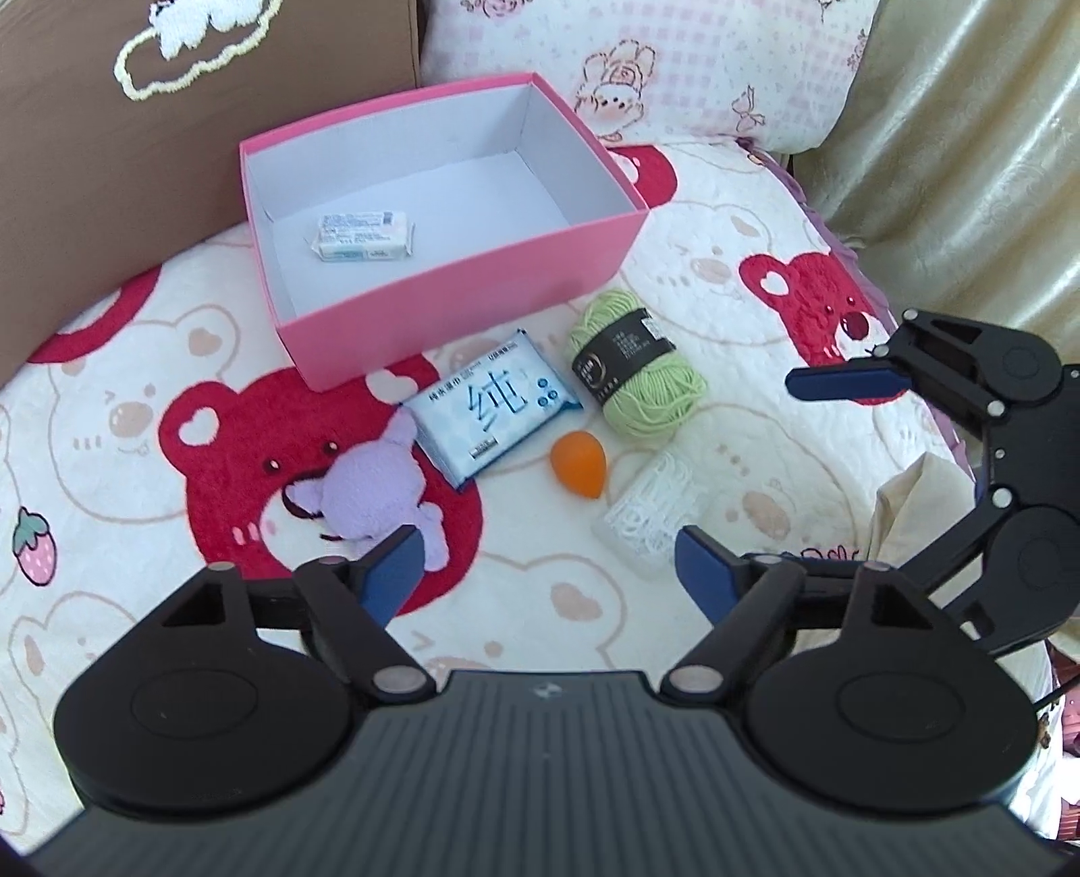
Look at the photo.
If you stood behind the lens, would the green yarn be on your right compared to the purple plush?
Options: no | yes
Answer: yes
Would pushing the green yarn to the left, as seen from the camera, move it toward the purple plush?
Options: no | yes
Answer: yes
